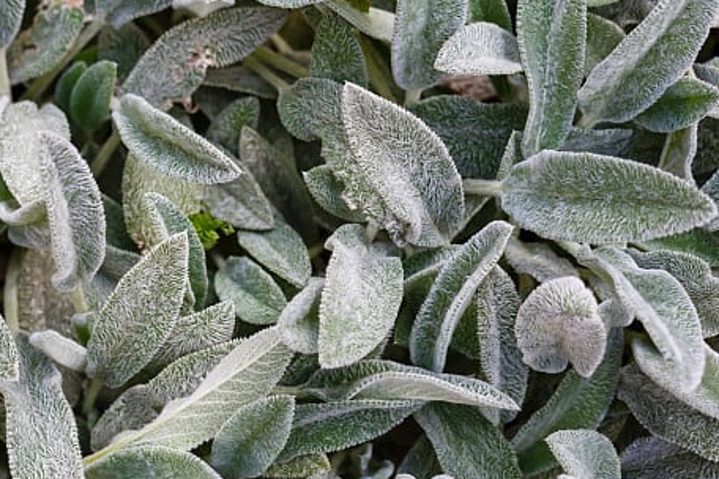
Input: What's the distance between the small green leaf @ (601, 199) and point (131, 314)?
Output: 0.157 m
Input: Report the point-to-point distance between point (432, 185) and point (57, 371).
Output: 0.138 m
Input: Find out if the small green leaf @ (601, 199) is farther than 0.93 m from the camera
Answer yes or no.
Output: No
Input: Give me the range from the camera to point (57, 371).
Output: 0.589 m
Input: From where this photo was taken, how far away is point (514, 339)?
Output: 0.592 m
